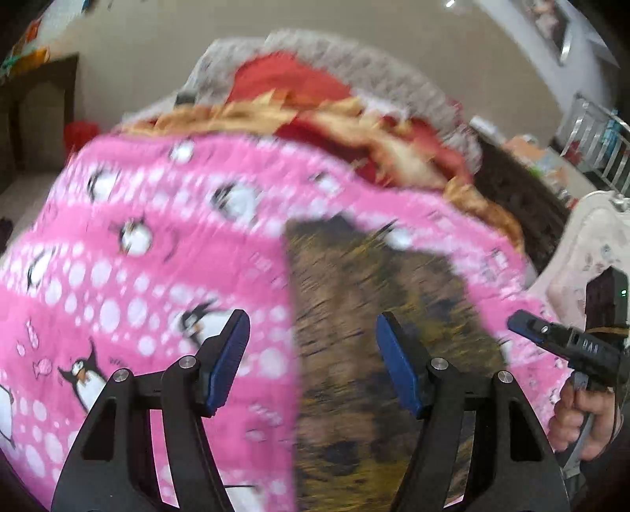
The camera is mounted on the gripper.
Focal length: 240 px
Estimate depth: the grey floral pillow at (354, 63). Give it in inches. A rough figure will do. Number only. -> 26
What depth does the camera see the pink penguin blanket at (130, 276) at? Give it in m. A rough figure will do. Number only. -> 0.15
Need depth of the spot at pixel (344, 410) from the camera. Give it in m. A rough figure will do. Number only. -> 0.14
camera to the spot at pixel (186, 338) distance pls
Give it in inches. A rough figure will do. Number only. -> 6
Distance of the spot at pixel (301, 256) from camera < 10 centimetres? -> no
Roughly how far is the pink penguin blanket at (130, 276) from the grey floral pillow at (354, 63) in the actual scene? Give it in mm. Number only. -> 945
